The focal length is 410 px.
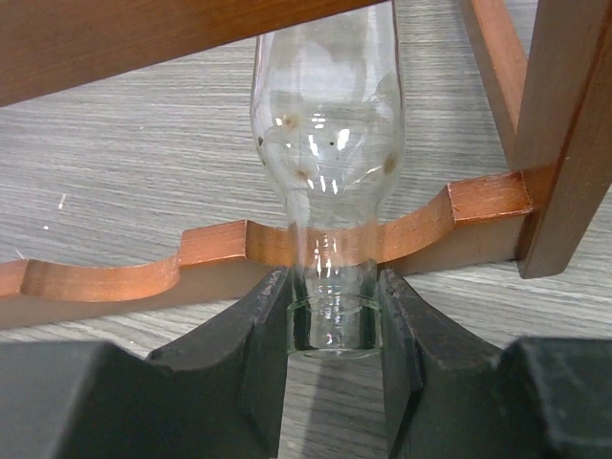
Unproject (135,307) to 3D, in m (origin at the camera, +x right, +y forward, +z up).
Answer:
(-0.074, 0.187, -0.034)

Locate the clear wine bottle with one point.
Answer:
(327, 125)

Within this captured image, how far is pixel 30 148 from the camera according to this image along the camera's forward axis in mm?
292

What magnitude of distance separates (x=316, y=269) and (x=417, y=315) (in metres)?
0.04

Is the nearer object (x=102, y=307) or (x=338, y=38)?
(x=338, y=38)

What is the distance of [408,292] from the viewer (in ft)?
0.39

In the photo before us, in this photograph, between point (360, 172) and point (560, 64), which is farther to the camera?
point (360, 172)

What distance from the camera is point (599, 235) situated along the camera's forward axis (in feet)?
0.47

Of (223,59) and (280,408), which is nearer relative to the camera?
(280,408)

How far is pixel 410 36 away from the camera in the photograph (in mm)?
228

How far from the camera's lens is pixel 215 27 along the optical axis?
0.229 feet

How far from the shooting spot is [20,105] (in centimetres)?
32.6

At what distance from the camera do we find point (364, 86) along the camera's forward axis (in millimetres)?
129

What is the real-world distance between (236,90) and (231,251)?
0.14 meters

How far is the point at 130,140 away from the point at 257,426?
222 millimetres

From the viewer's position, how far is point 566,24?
7.1cm

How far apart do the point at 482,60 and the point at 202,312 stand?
0.556 ft

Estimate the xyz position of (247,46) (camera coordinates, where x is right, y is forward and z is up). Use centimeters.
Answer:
(-3.8, 27.2, 11.9)
